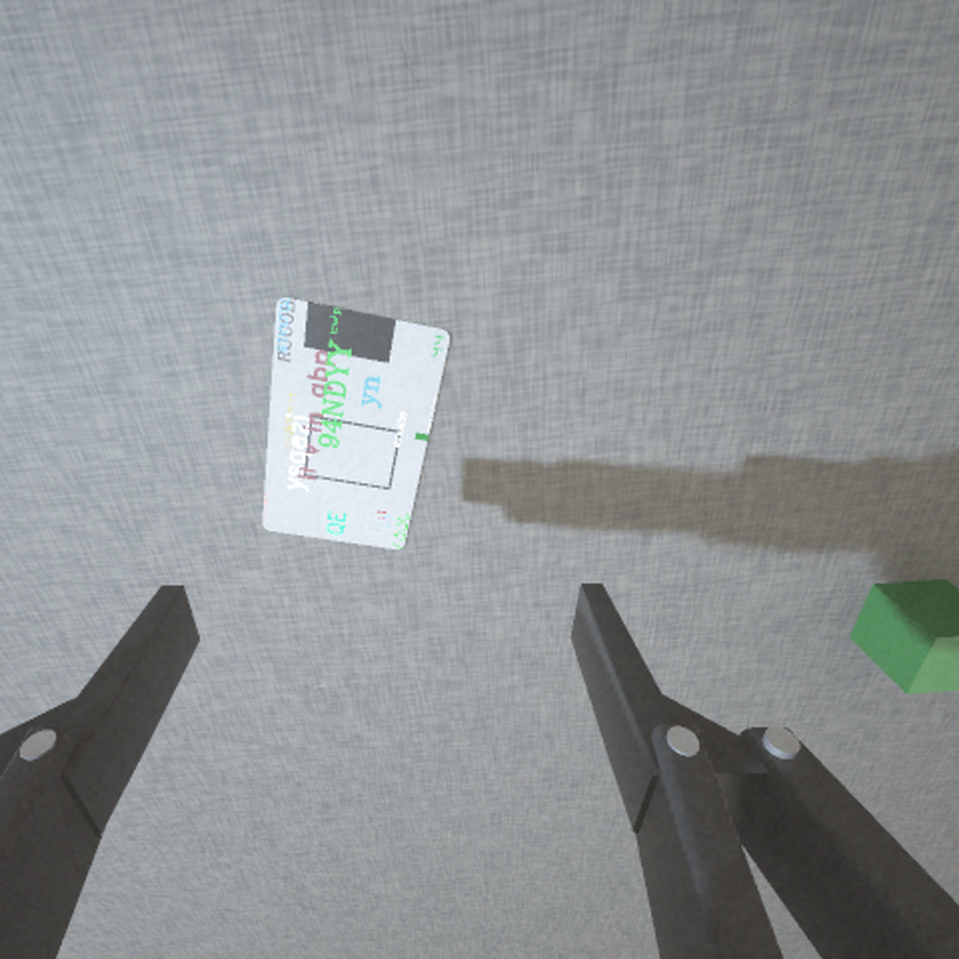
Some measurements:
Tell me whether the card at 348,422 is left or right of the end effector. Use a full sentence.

To line up with the card at 348,422, the gripper must shift left.

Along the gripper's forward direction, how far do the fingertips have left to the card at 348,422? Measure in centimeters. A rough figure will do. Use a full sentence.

Ignoring sideways offset, the card at 348,422 is ahead of the fingertips along the tool axis by 8 centimeters.

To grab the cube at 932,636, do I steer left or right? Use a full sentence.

The lateral correction needed for the cube at 932,636 is to the right.

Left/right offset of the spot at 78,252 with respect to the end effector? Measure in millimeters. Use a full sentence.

The left-right offset of the spot at 78,252 with respect to the end effector is 90 millimeters left.

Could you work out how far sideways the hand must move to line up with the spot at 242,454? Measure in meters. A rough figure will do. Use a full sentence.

The left/right displacement of the spot at 242,454 relative to the tool tip is 0.05 meters left.

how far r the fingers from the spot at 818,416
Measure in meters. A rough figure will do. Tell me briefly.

The spot at 818,416 lies roughly 0.17 meters from the fingertips.

